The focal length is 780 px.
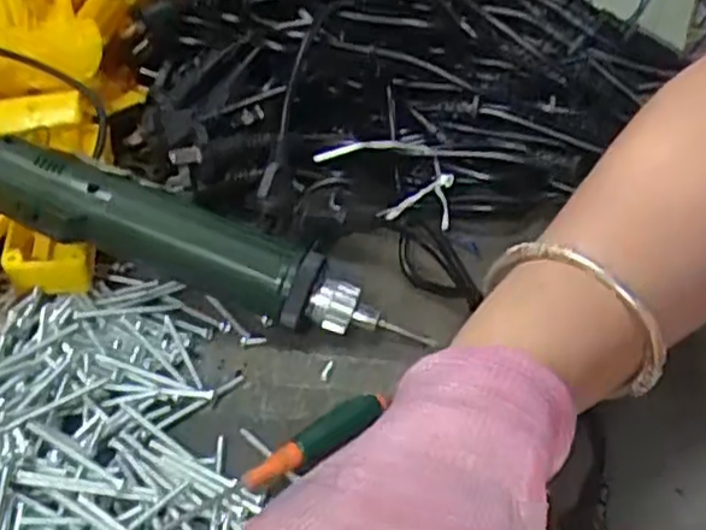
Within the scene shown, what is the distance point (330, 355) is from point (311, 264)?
0.049 m

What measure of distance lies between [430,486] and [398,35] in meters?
0.389

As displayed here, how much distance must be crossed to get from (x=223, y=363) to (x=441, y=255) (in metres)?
0.129

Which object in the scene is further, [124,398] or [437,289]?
[437,289]

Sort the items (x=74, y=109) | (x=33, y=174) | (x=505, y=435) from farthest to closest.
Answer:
(x=74, y=109) > (x=33, y=174) > (x=505, y=435)

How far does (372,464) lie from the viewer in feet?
0.654

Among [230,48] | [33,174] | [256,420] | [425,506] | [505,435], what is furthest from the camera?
[230,48]

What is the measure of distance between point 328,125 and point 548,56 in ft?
0.528

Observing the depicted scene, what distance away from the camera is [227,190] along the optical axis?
19.18 inches

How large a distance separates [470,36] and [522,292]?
30.5cm

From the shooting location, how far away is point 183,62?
54.8 centimetres

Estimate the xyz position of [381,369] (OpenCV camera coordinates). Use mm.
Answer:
(14, 53, 398)

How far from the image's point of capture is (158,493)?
32.5 cm

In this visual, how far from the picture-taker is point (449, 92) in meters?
0.526

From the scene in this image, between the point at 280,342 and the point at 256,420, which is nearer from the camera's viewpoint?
the point at 256,420

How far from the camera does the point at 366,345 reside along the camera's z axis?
41.0 centimetres

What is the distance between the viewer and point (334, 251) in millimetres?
483

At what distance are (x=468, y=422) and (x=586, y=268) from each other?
0.254ft

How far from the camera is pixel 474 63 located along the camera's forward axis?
0.544 m

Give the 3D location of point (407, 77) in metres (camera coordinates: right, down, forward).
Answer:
(0.037, -0.125, 0.525)

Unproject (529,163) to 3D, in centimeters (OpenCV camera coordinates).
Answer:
(11.0, -6.3, 49.0)

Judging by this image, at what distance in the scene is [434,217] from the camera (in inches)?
19.88

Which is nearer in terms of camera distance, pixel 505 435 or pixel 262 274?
pixel 505 435
